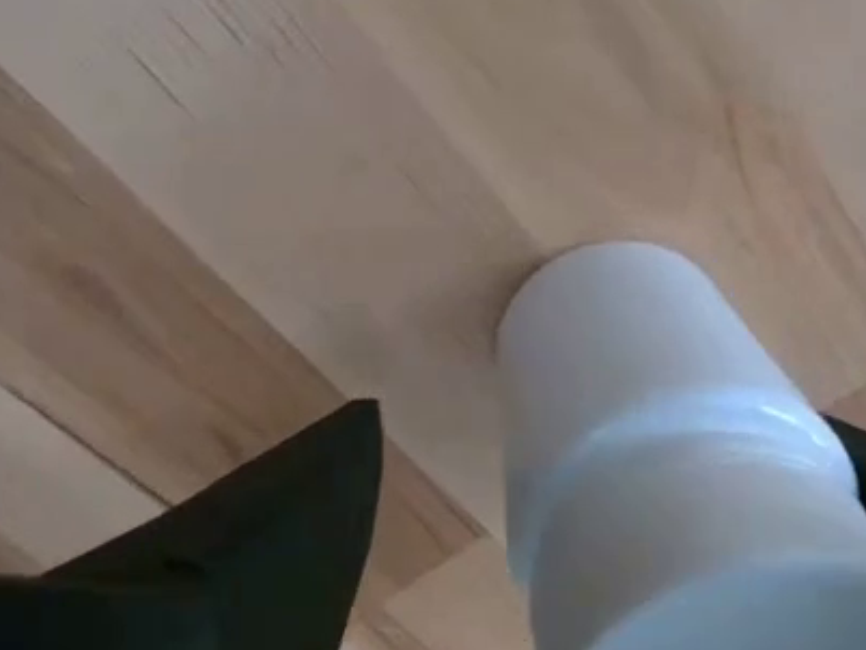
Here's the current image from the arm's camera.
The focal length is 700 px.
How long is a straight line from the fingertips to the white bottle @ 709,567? It measures 2.2 in.
